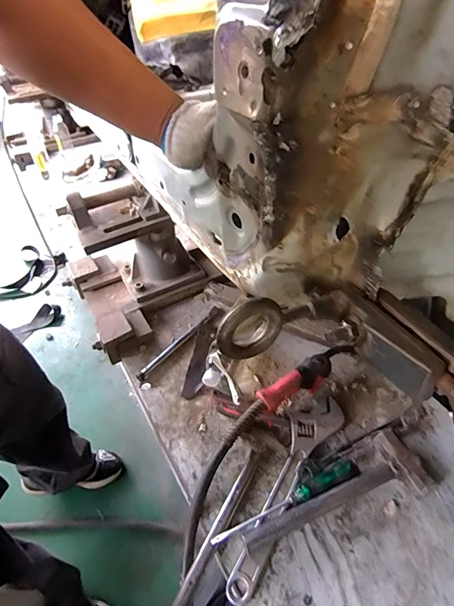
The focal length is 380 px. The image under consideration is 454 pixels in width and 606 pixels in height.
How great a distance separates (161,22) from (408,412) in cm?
100.0

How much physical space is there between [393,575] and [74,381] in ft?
3.838

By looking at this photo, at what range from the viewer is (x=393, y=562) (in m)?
0.572

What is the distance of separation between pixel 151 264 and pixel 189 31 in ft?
1.805

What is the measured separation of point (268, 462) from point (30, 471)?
0.725m

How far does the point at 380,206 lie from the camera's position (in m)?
0.335

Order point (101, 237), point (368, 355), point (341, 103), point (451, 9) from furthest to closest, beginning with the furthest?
point (101, 237) → point (368, 355) → point (341, 103) → point (451, 9)

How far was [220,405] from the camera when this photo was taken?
0.744m

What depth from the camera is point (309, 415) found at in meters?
0.713

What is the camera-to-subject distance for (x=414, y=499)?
2.071ft

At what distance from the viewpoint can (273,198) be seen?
0.333 metres

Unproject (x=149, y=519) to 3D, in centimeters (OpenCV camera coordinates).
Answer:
(-21.9, 61.2, 109.8)

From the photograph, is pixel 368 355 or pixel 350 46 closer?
pixel 350 46

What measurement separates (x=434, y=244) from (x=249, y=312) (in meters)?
0.233

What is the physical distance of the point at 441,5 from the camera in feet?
0.754

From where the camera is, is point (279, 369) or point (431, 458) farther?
point (279, 369)

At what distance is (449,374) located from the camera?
1.052ft

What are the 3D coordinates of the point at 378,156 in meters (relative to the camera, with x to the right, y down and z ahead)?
(0.127, -0.123, 0.317)

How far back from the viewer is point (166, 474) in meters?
1.203

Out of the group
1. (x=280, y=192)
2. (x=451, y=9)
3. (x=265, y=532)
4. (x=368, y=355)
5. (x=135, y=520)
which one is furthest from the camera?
(x=135, y=520)

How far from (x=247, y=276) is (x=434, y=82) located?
26.6cm

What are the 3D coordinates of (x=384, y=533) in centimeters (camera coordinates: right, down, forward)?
(24.2, 35.5, 59.8)

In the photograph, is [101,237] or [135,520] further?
[135,520]
